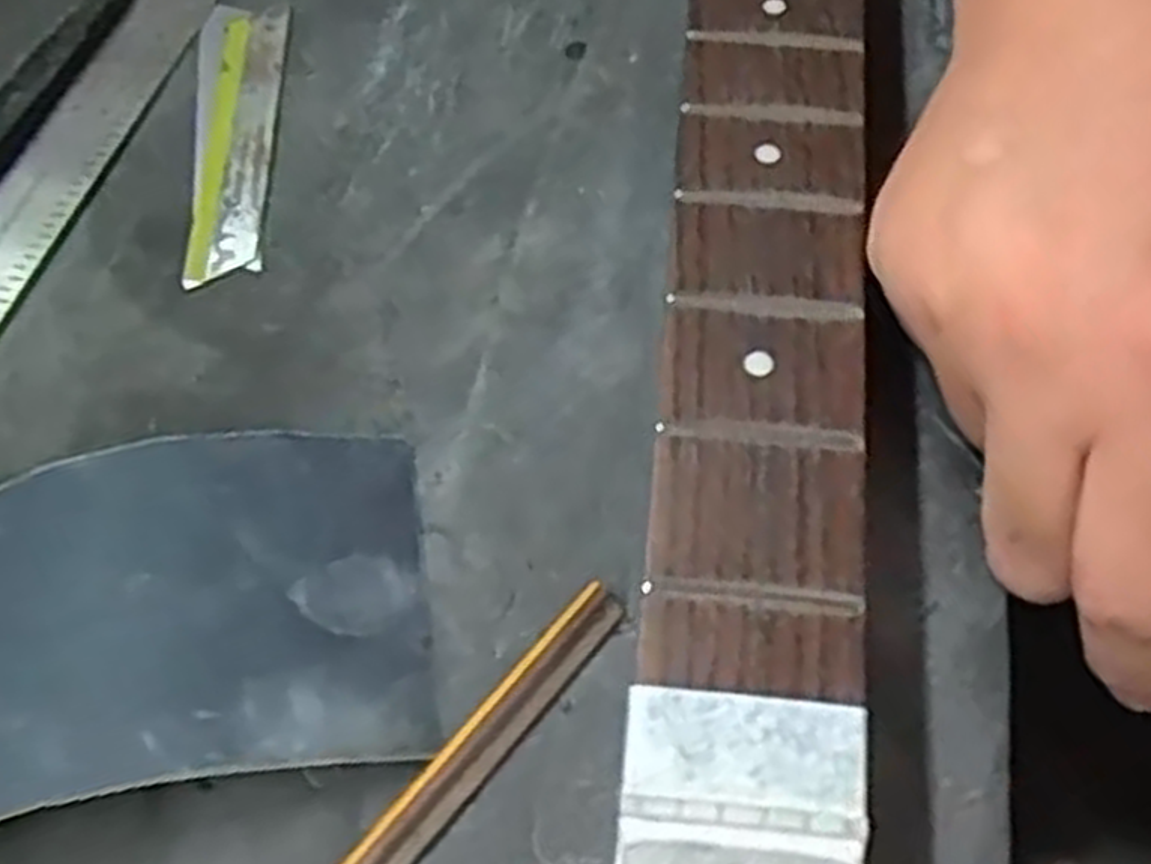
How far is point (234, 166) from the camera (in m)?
0.321
